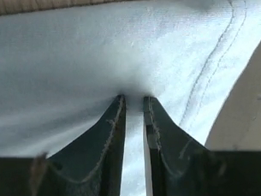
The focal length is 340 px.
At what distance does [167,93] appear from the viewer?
0.507ft

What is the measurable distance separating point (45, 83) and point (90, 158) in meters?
0.044

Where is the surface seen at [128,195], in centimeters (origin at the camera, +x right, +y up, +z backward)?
(-0.1, -6.0, -21.7)

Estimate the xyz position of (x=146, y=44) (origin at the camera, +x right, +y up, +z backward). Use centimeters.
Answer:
(0.6, 2.0, -12.3)

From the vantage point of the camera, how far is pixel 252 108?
0.725ft

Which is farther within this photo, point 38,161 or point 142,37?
point 142,37

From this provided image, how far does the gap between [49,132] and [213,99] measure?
0.084 metres

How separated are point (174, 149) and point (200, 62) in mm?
70

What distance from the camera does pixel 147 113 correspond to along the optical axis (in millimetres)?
124

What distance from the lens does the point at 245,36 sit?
0.141 metres

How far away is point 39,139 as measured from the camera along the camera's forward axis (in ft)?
0.460

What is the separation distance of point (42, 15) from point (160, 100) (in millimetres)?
75

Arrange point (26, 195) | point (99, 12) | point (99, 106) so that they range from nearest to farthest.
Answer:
point (26, 195) → point (99, 12) → point (99, 106)

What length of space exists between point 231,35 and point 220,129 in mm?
99

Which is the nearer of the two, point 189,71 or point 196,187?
point 196,187

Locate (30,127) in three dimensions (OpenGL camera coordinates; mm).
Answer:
(-38, -11, -132)

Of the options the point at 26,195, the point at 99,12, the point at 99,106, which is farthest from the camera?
the point at 99,106

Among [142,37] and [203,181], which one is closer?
[203,181]

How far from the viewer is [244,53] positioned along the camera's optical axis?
0.152m

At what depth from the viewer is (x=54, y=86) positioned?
0.120m

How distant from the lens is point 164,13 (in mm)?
117

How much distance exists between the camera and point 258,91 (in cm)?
20.7

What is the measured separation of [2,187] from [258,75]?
17.9 centimetres
